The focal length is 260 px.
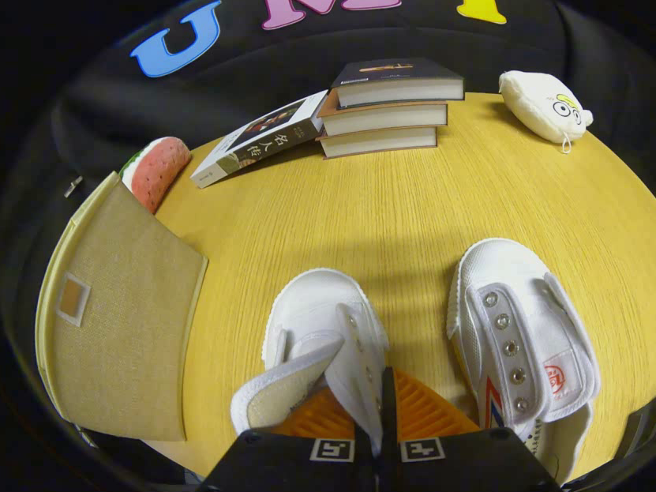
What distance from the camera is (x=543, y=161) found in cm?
25.4

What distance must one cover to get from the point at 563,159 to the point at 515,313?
34.2cm

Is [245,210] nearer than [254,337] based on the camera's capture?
No

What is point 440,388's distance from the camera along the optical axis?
14.9 cm

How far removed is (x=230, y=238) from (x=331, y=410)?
11.38 inches

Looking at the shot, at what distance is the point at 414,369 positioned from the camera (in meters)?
0.166

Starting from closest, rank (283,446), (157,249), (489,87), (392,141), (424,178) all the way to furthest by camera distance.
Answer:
1. (283,446)
2. (157,249)
3. (424,178)
4. (392,141)
5. (489,87)

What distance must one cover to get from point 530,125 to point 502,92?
9.6cm

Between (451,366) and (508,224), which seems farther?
(508,224)

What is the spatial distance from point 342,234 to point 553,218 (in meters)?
0.235

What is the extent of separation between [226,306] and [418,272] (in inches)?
8.08

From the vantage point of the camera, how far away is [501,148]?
0.959 ft

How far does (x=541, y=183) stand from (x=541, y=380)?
0.932ft

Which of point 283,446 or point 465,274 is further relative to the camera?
point 465,274

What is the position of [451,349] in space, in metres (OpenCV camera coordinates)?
(0.091, 0.090, 0.166)

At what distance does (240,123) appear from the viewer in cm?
66.2

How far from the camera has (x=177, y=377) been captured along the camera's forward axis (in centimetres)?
21.7

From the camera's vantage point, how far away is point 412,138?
0.321 metres

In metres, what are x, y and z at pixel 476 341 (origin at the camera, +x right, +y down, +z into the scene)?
(0.087, 0.065, 0.126)

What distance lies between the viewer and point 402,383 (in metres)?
0.113

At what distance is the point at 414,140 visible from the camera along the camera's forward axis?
1.059 ft

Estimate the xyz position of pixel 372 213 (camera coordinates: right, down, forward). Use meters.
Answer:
(0.048, -0.041, 0.276)

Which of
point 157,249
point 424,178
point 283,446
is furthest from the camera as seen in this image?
point 424,178
